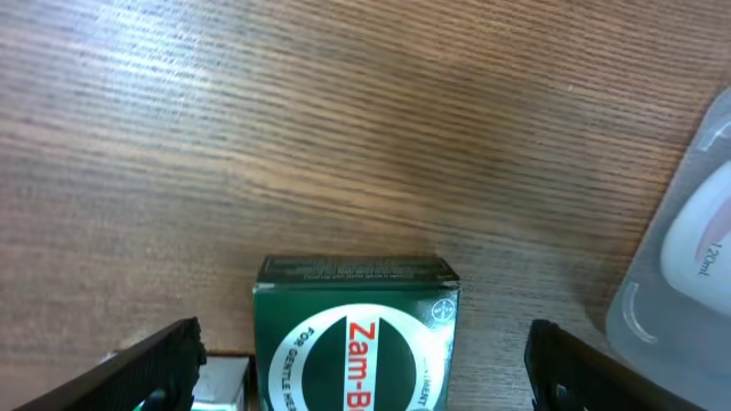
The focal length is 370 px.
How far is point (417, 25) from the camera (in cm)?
11.9
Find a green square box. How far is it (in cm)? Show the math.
Position in the image: (356, 313)
Opposite edges: (256, 333), (454, 333)
Span in the image = 454 − 256 = 198 px
Actual span ≈ 6.0 cm
Distance = focal length × actual span / span in the image = 370 × 6.0 / 198 = 11.2 cm
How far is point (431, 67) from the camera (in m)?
0.122
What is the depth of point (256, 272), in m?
0.131
